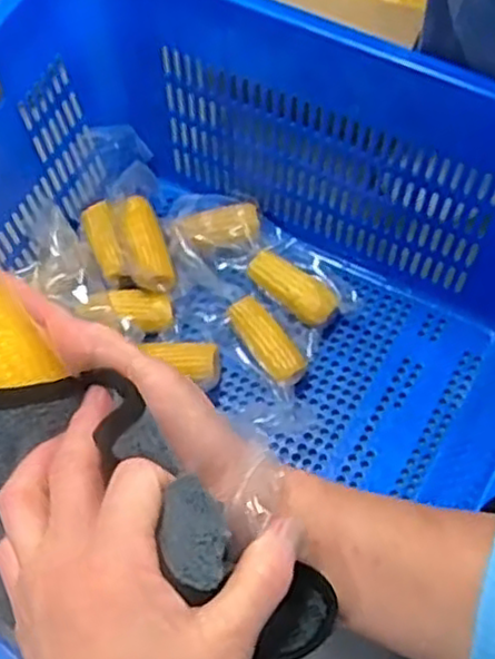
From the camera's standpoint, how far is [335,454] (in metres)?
0.853

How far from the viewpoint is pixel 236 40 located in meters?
0.801

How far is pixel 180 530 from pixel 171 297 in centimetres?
64.7

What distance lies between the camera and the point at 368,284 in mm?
944

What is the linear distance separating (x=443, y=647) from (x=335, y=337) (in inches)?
24.52

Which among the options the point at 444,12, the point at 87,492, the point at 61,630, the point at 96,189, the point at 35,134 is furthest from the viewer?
the point at 96,189

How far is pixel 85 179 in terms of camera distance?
966 mm

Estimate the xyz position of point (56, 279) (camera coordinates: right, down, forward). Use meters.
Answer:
(-0.217, -0.054, 0.890)

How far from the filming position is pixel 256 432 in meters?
0.878

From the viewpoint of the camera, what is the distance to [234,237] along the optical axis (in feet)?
3.022

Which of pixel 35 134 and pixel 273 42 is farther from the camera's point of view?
pixel 35 134

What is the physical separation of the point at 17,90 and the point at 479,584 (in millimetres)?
690

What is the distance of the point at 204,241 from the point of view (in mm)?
921

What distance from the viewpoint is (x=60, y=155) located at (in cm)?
92.0

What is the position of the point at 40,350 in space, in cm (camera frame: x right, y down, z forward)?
(-8.9, 0.9, 33.4)

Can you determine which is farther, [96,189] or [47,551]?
[96,189]

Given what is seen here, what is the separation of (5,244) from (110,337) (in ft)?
2.023

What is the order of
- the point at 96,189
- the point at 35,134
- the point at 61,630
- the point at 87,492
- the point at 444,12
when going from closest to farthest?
the point at 61,630, the point at 87,492, the point at 444,12, the point at 35,134, the point at 96,189

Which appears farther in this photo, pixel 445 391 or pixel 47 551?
pixel 445 391

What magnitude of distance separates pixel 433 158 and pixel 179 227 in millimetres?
294

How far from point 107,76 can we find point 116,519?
0.700 meters

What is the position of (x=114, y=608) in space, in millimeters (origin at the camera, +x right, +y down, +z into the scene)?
(-46, 96, 256)

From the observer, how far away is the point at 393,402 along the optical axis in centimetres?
88.5
